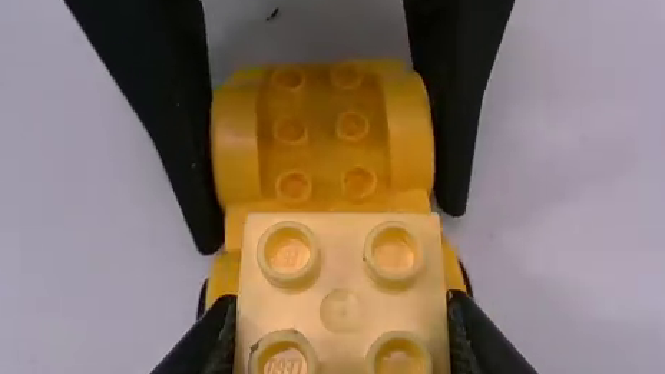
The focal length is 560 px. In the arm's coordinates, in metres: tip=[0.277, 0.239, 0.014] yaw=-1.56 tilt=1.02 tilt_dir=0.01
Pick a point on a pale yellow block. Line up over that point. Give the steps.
Pale yellow block: at (340, 348)
Where the gripper would land: (345, 325)
Error right in the picture: about 0.000 m
Error up in the picture: about -0.006 m
Picture right, in the arm's axes = (cos(yaw), sin(yaw)) = (cos(-1.56), sin(-1.56)) = (0.011, -1.000)
Picture up, in the arm's axes = (-sin(yaw), cos(yaw)) = (1.000, 0.011)
Move = error right * picture right + error up * picture up = 0.000 * (0.011, -1.000) + (-0.006) * (1.000, 0.011) = (-0.006, 0.000) m
Goal = tip + move = (0.277, 0.239) + (-0.006, 0.000) = (0.271, 0.239) m
Length of the move = sqrt((-0.006)^2 + 0.000^2) = 0.006 m
Lined up already (within 0.02 m)? 0.006 < 0.02, so yes
